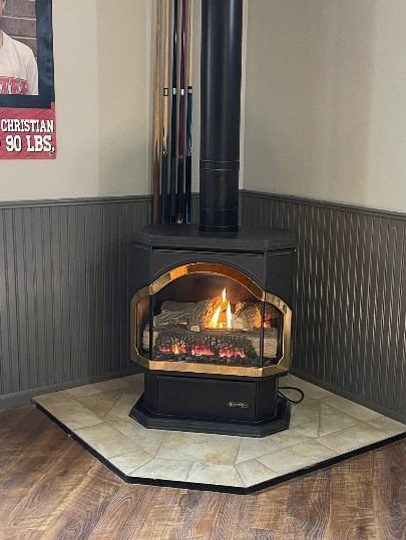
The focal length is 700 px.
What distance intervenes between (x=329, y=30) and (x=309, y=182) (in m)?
0.75

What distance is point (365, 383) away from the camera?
339 cm

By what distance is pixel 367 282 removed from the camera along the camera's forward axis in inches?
130

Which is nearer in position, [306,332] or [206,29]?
[206,29]

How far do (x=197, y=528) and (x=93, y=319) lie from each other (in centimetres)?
148

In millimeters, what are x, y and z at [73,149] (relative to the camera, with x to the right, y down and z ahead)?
(-631, -588, 3407)

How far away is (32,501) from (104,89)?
1.94 meters

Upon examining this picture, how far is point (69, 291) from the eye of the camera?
3.53 metres

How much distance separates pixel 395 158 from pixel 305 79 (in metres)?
0.70

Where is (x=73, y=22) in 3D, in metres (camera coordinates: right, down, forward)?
(-0.61, -1.17, 3.28)

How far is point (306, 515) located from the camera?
249cm

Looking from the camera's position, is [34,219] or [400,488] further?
[34,219]

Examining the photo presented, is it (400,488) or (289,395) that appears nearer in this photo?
(400,488)

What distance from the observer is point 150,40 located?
352 centimetres

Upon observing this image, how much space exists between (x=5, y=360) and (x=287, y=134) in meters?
1.82

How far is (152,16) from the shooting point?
3.51 metres

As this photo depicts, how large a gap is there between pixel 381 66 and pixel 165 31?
3.67ft

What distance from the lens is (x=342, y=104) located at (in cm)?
332

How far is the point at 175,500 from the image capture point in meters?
2.59

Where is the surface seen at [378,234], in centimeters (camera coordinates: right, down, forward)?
(82, -16, 322)

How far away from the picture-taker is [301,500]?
2591 millimetres
